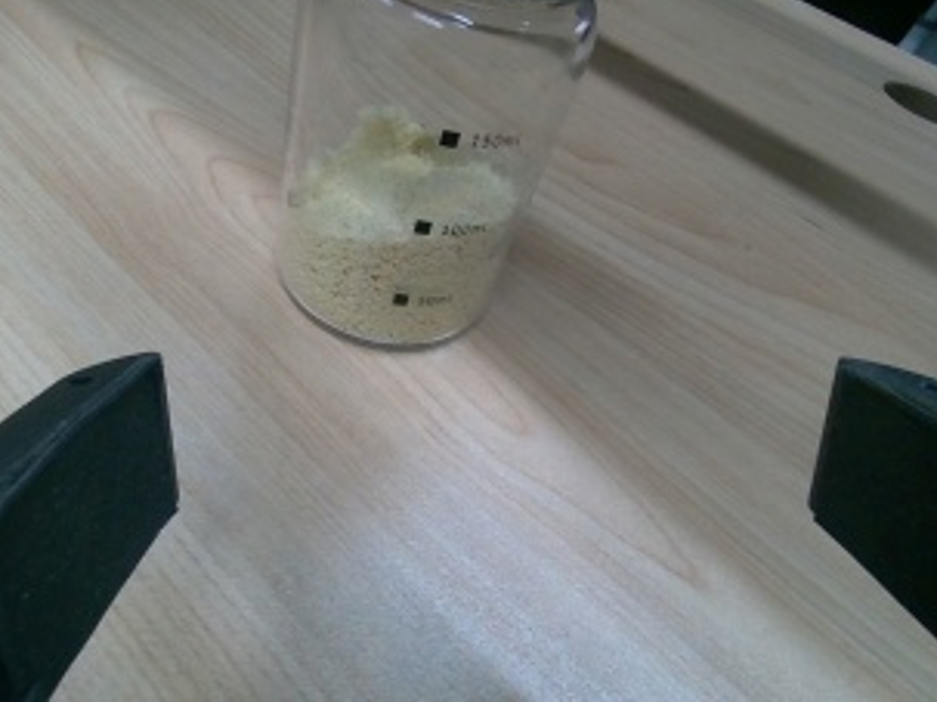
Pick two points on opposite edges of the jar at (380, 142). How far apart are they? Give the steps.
Real size: about 5.4 cm
Endpoints: (290, 134), (546, 157)
Apparent size = sqrt((546 - 290)^2 + (157 - 134)^2) = 257 px
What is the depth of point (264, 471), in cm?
13.9
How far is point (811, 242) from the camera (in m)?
0.252
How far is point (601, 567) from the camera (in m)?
0.142
